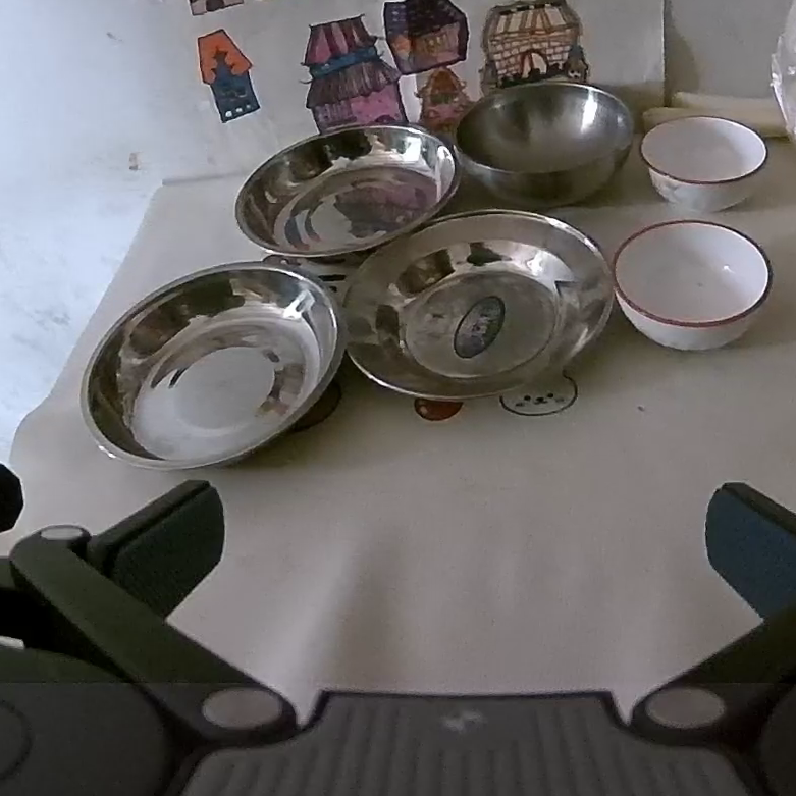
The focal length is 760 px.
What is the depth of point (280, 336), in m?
0.458
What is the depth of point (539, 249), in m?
0.479
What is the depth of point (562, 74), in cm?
56.9
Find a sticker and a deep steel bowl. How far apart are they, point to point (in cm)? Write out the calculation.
Sticker: pixel (480, 327), depth ≈ 45.3 cm
Deep steel bowl: pixel (545, 139), depth ≈ 54.3 cm
Difference across the image ≈ 14.4 cm
Depth difference = 54.3 - 45.3 = 9.0 cm
Straight-line distance = √(difference across the image² + depth difference²) = √(14.4² + 9.0²) = 17.0 cm
